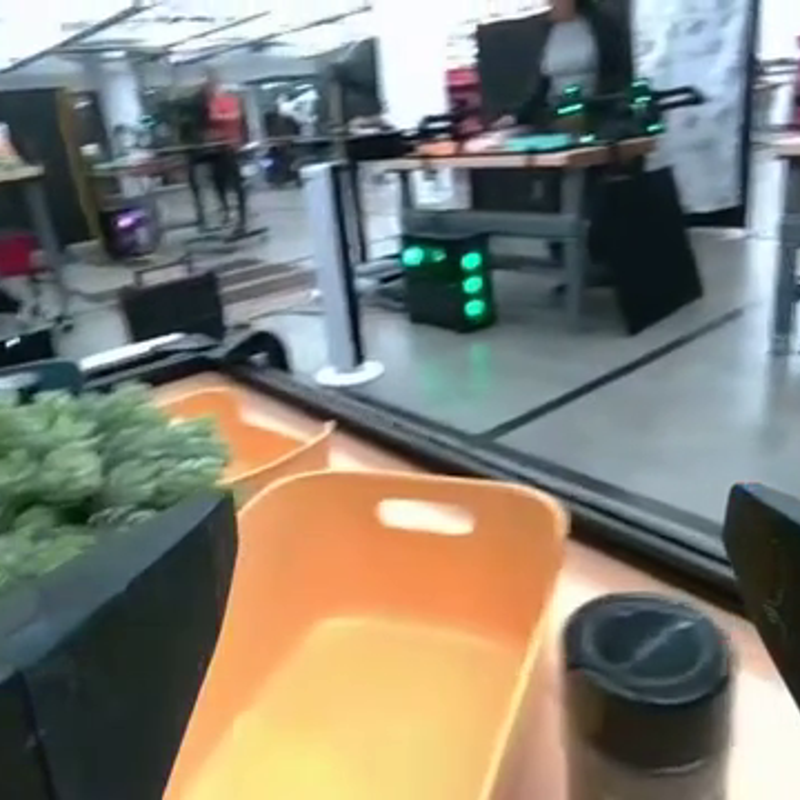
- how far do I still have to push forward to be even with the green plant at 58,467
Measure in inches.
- 5.9 inches
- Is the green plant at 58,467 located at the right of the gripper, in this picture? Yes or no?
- No
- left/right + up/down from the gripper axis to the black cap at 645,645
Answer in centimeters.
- Right: 4.9 centimeters; down: 6.6 centimeters
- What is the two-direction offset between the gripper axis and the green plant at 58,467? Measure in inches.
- Left: 5.6 inches; down: 2.5 inches
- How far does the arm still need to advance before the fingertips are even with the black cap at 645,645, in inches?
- 2.0 inches
